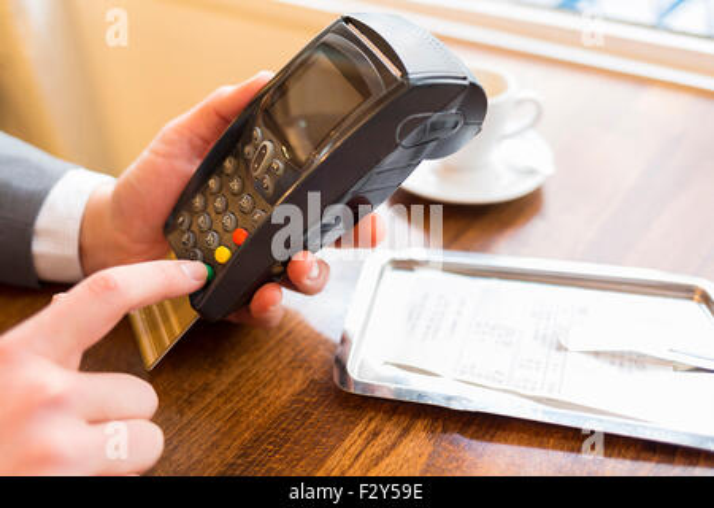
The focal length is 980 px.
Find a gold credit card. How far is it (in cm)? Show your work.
Position in the image: (161, 327)
Opposite edges: (142, 357), (184, 297)
Apparent span = sqrt((184 - 142)**2 + (357 - 297)**2) = 73 px
Real span ~ 4.8 cm
Distance = focal length * real span / apparent span = 980 * 4.8 / 73 = 64.4 cm
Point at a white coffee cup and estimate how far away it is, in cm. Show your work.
Position in the image: (497, 118)
Opposite edges: (468, 169), (516, 84)
Apparent span = sqrt((516 - 468)**2 + (169 - 84)**2) = 98 px
Real span ~ 7.4 cm
Distance = focal length * real span / apparent span = 980 * 7.4 / 98 = 74.0 cm
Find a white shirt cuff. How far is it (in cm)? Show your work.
Position in the image: (62, 226)
Opposite edges: (48, 281), (80, 169)
Apparent span = sqrt((80 - 48)**2 + (281 - 169)**2) = 116 px
Real span ~ 8.3 cm
Distance = focal length * real span / apparent span = 980 * 8.3 / 116 = 70.1 cm
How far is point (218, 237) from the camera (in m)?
0.62
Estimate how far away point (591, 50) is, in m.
0.91
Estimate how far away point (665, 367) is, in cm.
60.2
